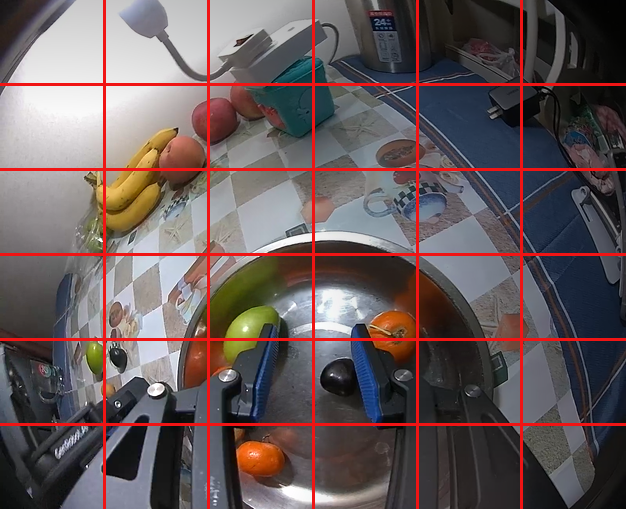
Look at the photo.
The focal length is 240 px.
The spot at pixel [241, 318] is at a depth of 17 cm.
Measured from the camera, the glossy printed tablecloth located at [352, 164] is 23 cm away.
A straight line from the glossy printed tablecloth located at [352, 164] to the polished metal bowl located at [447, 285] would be 15 cm long.
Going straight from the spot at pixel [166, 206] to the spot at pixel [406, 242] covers 33 cm.
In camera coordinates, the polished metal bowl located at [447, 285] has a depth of 13 cm.
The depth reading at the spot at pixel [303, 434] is 16 cm.
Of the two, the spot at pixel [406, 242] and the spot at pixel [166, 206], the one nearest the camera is the spot at pixel [406, 242].
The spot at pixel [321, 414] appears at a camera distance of 16 cm.
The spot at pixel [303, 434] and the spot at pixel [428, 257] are 17 cm apart.
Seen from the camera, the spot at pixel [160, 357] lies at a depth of 23 cm.
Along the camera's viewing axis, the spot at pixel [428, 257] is 17 cm out.
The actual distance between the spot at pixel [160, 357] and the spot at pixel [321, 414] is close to 19 cm.
